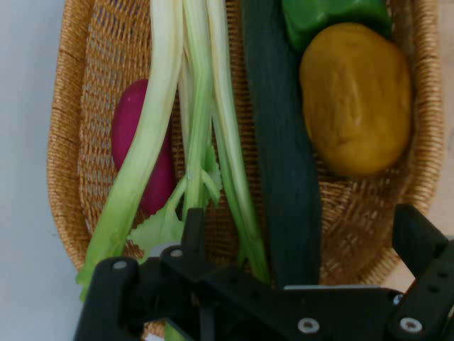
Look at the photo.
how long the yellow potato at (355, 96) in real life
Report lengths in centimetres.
Roughly 9.2 cm at its longest.

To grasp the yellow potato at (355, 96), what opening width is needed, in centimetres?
It's about 6.3 cm across.

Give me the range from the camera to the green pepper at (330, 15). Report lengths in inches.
The camera is 10.5 in from the green pepper at (330, 15).

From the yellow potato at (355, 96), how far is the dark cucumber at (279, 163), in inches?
2.3 in or so.

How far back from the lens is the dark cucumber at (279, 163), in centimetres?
About 26.3 cm from the camera.

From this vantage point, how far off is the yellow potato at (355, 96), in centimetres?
24.2 cm from the camera.

